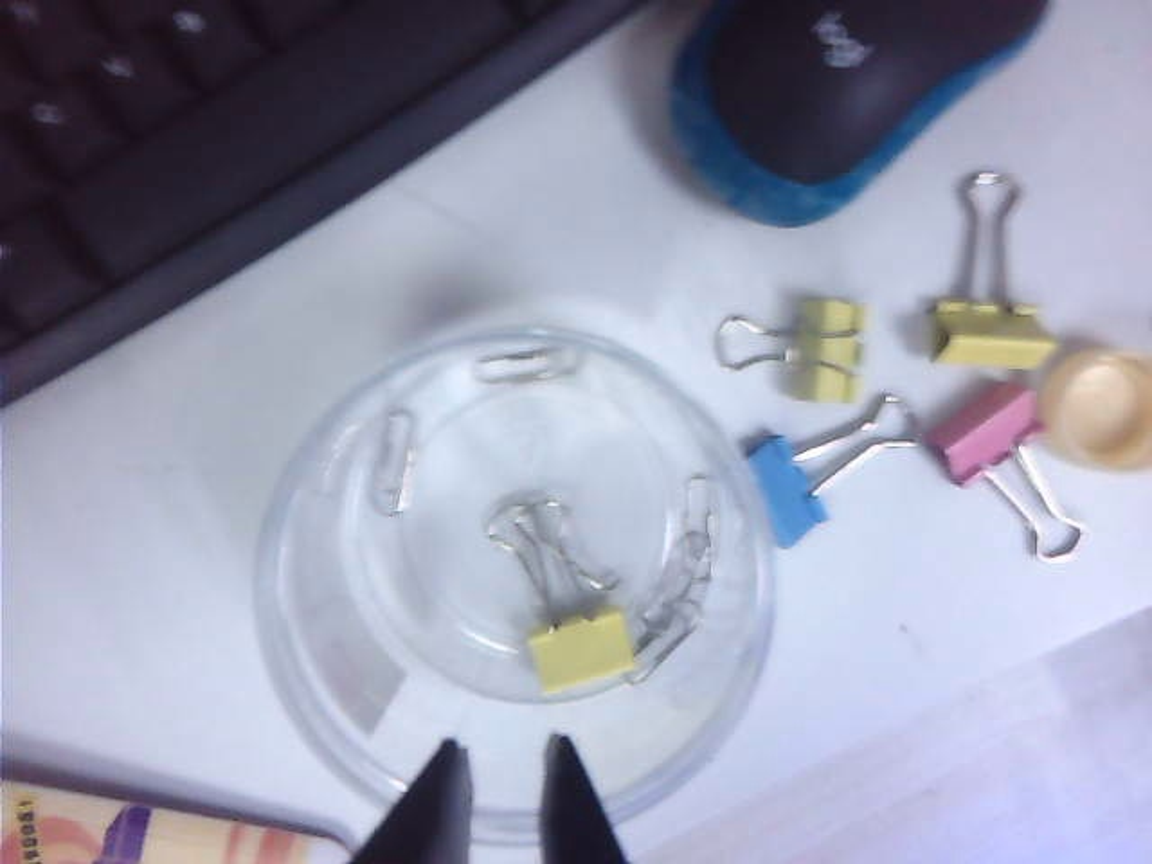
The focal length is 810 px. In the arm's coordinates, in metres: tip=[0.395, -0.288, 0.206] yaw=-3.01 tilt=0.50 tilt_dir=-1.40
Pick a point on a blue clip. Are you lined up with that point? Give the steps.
Blue clip: pixel (789, 494)
Where the gripper would land: (564, 576)
Error right in the picture ≈ 0.057 m
Error up in the picture ≈ 0.024 m
Picture right, in the arm's axes = (cos(yaw), sin(yaw)) = (cos(-3.01), sin(-3.01)) = (-0.991, -0.131)
Picture up, in the arm's axes = (-sin(yaw), cos(yaw)) = (0.131, -0.991)
Move = error right * picture right + error up * picture up = 0.057 * (-0.991, -0.131) + 0.024 * (0.131, -0.991) = (-0.053, -0.031) m
Goal = tip + move = (0.395, -0.288) + (-0.053, -0.031) = (0.342, -0.319) m
Length of the move = sqrt((-0.053)^2 + (-0.031)^2) = 0.061 m
Lined up (within 0.02 m)? 0.061 >= 0.02, so no
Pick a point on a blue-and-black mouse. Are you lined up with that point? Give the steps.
Blue-and-black mouse: pixel (798, 94)
Where the gripper would land: (564, 576)
Error right in the picture ≈ 0.049 m
Error up in the picture ≈ 0.111 m
Picture right, in the arm's axes = (cos(yaw), sin(yaw)) = (cos(-3.01), sin(-3.01)) = (-0.991, -0.131)
Picture up, in the arm's axes = (-sin(yaw), cos(yaw)) = (0.131, -0.991)
Move = error right * picture right + error up * picture up = 0.049 * (-0.991, -0.131) + 0.111 * (0.131, -0.991) = (-0.034, -0.116) m
Goal = tip + move = (0.395, -0.288) + (-0.034, -0.116) = (0.361, -0.404) m
Length of the move = sqrt((-0.034)^2 + (-0.116)^2) = 0.121 m
Lined up (within 0.02 m)? 0.121 >= 0.02, so no
